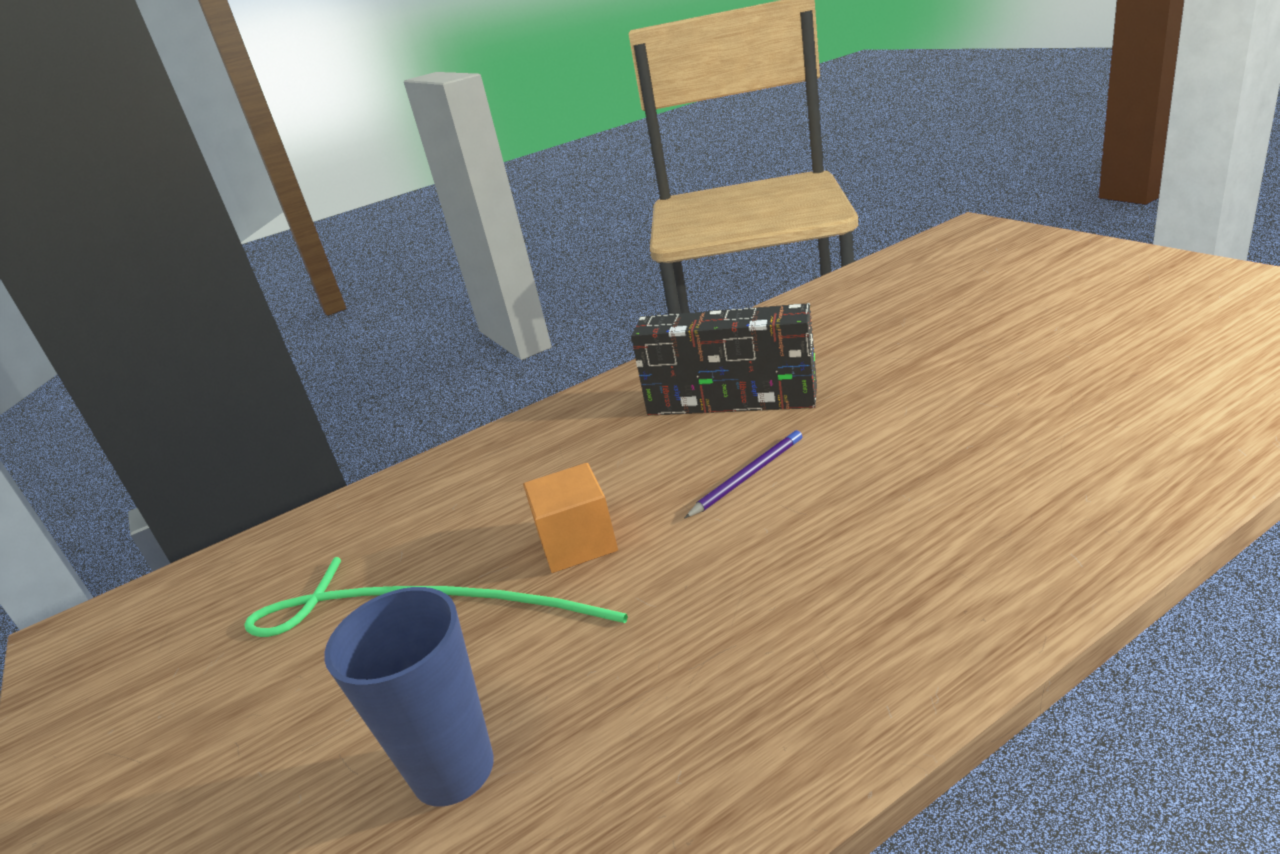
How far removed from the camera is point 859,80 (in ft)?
17.489

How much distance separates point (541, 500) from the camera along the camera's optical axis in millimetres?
625

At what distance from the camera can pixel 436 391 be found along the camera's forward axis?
246.8 cm

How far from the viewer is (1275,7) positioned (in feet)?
5.809

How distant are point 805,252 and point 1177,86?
3.904ft

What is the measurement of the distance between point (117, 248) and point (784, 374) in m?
1.174

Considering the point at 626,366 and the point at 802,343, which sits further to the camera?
the point at 626,366

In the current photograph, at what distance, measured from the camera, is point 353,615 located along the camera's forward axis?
0.458 m

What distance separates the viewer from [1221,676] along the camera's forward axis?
1174 mm

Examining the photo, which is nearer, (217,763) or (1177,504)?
(217,763)

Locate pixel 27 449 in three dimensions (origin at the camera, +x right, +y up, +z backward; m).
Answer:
(-1.944, -0.071, -2.658)

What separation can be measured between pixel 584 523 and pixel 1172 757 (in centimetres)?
93.7

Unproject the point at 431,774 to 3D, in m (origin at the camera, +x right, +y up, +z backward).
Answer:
(-0.113, -0.189, -0.455)

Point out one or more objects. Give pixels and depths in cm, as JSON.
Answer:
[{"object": "block", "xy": [571, 517], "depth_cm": 61.6}]

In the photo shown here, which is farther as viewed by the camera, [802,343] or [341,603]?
[802,343]

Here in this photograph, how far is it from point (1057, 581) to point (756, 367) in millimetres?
317

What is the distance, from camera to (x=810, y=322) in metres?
0.757

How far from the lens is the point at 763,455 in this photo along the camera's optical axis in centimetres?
70.2
